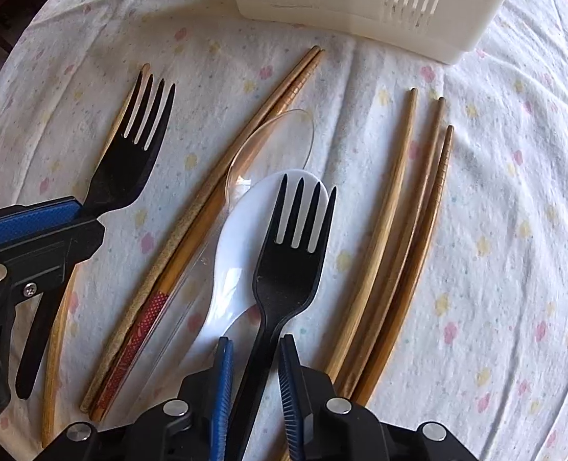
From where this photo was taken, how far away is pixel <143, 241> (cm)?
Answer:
14
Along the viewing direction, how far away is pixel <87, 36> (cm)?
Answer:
17
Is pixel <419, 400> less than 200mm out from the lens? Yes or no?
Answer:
yes
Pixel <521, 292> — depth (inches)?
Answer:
5
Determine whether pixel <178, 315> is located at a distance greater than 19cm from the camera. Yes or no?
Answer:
no
